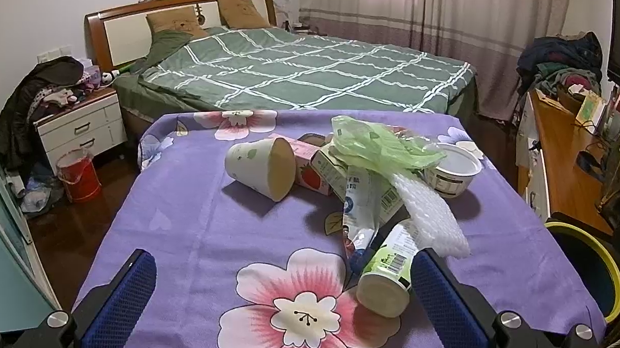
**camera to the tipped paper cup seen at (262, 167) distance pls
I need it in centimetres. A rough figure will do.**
39 cm

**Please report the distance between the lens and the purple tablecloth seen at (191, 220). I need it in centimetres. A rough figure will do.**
39 cm

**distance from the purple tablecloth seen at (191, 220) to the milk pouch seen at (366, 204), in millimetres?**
218 mm

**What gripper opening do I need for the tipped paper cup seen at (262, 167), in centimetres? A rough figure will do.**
9 cm

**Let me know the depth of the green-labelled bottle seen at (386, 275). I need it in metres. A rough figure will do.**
0.24 m

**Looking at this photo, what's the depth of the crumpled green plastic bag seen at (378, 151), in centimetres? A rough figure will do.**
35 cm

